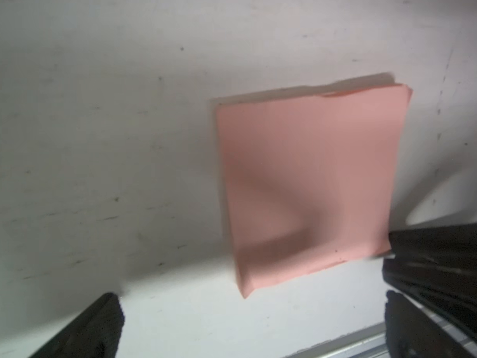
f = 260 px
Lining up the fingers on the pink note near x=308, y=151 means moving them 2.0 cm right and 4.2 cm up.
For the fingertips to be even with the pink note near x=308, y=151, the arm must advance 3.4 cm.
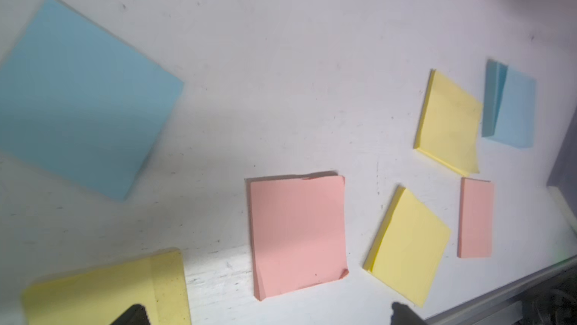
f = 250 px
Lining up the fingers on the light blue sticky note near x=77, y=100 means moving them 11.0 cm left and 5.8 cm up.
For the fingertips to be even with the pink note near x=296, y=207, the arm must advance 9.5 cm.
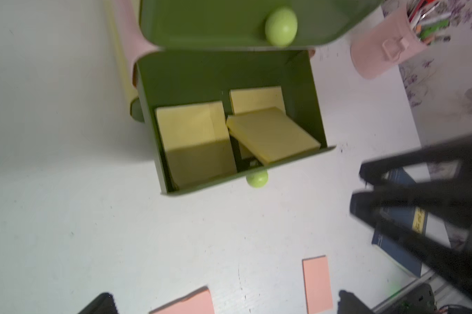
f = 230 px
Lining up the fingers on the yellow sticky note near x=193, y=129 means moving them 4.3 cm left and 1.3 cm up.
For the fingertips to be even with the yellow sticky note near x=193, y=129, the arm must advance 18.3 cm.
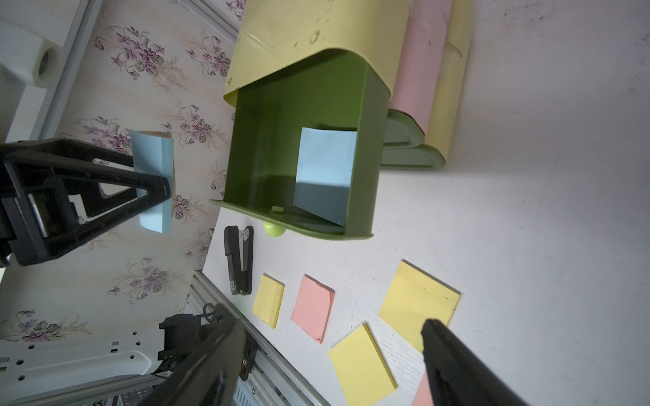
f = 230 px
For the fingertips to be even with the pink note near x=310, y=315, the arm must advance 20.1 cm.
